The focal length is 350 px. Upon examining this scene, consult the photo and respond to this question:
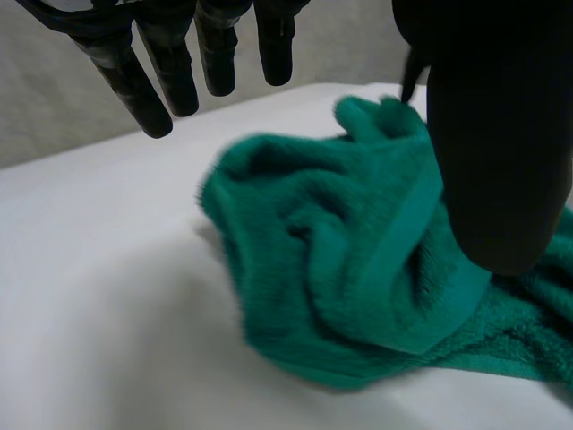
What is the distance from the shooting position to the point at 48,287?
0.888 ft

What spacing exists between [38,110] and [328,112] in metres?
0.468

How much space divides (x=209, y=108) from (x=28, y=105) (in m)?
0.320

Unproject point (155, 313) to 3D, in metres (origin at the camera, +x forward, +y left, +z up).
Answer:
(0.236, 0.089, -0.064)

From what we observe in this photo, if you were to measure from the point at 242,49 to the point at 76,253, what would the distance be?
23.66 inches

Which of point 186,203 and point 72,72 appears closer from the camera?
point 186,203

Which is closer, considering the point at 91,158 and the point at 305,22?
the point at 91,158

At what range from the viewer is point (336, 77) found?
981 mm

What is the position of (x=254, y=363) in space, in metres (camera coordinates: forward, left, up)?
(0.197, 0.018, -0.082)

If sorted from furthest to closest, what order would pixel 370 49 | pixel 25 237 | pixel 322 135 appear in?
1. pixel 370 49
2. pixel 322 135
3. pixel 25 237

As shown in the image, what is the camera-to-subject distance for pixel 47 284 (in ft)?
0.899

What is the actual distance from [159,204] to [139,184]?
0.076m

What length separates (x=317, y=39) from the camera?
893mm

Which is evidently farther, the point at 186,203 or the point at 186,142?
the point at 186,142

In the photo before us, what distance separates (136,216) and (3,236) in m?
0.133

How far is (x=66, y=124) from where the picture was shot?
57.0cm

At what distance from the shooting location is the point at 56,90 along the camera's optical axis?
546 mm

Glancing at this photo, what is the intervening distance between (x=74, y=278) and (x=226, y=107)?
1.856ft

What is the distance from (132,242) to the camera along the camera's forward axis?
31.6 centimetres

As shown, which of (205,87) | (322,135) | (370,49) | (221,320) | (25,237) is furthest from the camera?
(370,49)

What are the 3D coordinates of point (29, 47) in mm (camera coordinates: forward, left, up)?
(509, 377, 250)

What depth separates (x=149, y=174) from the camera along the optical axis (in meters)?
0.457

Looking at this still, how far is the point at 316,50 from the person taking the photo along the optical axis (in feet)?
2.957
